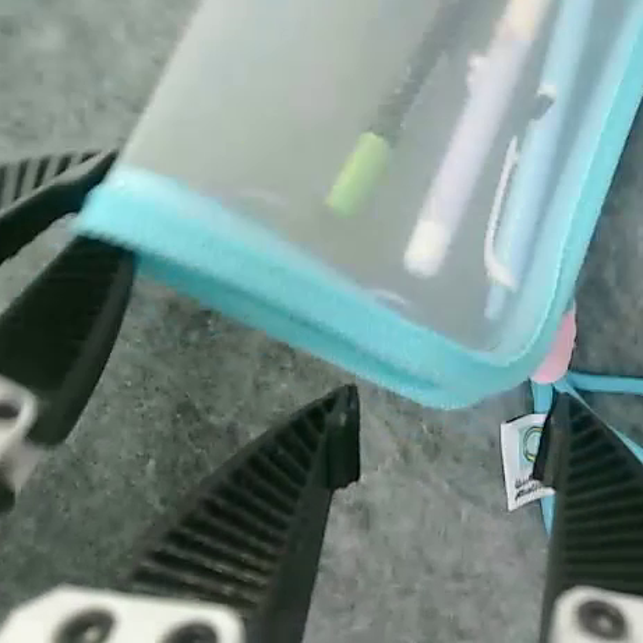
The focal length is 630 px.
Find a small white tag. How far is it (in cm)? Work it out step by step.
Position in the image: (519, 434)
Edge pixels: (521, 417), (530, 501)
Span in pixels = √((530 - 521)² + (501 - 417)²) = 84 px
Physical span ≈ 3.3 cm
Depth = focal length · physical span / span in pixels = 630 · 3.3 / 84 = 24.8 cm
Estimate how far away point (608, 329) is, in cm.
23.7
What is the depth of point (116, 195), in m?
0.142
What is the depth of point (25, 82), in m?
0.232
